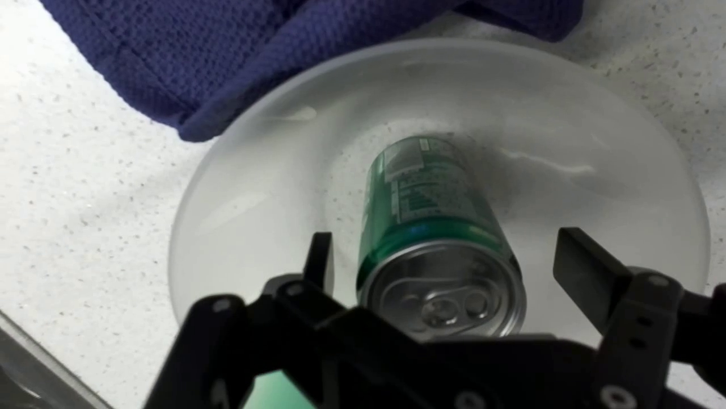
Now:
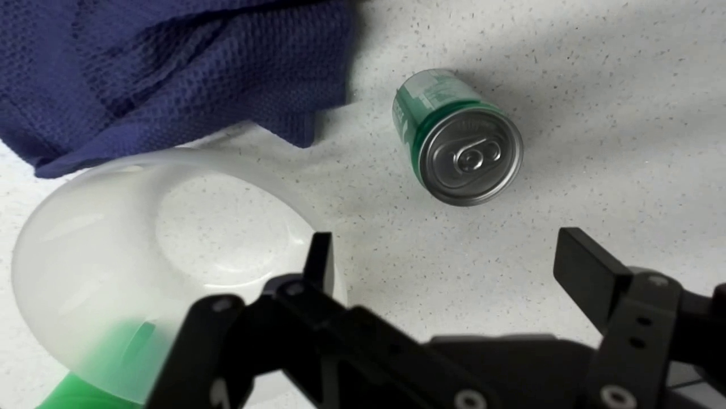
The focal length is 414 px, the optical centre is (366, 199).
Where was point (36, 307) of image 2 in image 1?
hidden
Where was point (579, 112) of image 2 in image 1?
out of view
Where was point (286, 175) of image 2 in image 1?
[509, 102]
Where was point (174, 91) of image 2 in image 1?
out of view
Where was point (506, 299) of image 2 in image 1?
out of view
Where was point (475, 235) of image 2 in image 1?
out of view
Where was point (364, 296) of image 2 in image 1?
hidden
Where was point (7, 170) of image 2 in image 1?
[138, 154]
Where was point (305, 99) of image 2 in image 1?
out of view
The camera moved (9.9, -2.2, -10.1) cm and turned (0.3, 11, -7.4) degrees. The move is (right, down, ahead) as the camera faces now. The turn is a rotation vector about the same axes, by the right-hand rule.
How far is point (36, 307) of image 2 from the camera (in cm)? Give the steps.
Match in image 1: hidden, so can't triangulate
Estimated depth ≈ 26.2 cm
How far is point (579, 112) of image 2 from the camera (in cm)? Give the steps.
Match in image 1: out of view, so can't triangulate
Estimated depth ≈ 31.4 cm
